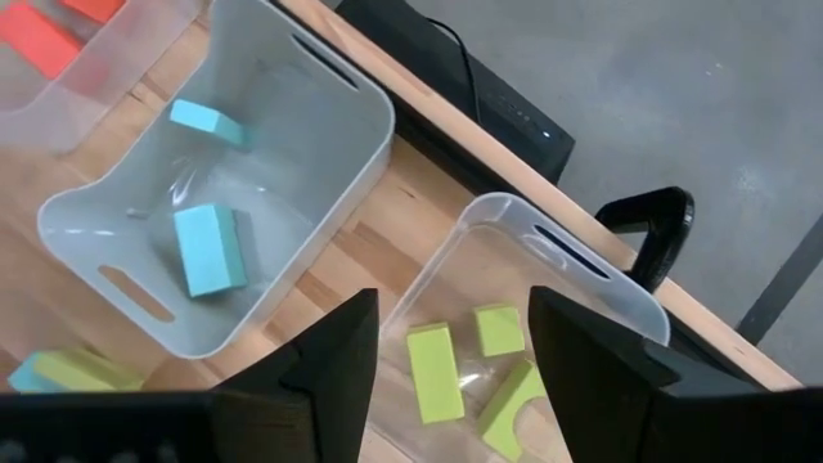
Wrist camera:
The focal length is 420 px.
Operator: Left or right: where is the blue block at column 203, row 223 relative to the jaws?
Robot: left
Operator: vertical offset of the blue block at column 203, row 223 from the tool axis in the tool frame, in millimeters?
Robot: 40 millimeters down
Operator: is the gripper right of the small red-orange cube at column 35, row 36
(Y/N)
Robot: Y
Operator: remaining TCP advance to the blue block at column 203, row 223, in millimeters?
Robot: roughly 178 millimeters
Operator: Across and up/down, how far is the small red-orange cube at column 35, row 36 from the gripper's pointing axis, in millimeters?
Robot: 292 millimeters left; 84 millimeters up
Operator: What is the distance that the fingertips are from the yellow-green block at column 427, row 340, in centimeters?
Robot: roughly 18.3 centimeters
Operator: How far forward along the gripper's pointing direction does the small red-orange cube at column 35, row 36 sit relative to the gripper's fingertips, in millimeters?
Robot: roughly 237 millimeters
